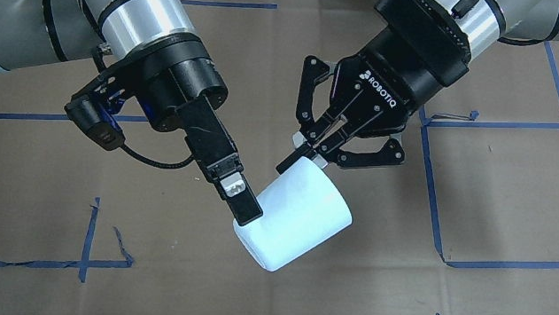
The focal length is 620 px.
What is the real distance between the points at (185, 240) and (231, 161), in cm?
42.2
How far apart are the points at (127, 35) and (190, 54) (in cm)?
5.6
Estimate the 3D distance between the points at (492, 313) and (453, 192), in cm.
18.7
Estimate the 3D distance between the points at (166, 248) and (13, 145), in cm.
29.9
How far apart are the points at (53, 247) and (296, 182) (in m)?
0.48
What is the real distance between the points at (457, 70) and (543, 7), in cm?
21.8
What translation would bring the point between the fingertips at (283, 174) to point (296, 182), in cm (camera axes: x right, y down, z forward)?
1.3, 0.7, -2.8
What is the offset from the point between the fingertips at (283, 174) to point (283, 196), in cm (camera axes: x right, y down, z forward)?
0.3, 1.9, -3.3
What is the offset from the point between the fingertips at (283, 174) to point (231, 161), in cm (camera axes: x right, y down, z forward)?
-3.5, -1.0, -8.1
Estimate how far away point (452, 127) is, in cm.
98.6
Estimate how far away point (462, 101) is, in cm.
100.8
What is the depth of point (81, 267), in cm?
83.7
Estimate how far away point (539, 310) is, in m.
0.84
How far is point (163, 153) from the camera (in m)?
0.94
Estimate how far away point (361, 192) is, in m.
0.92
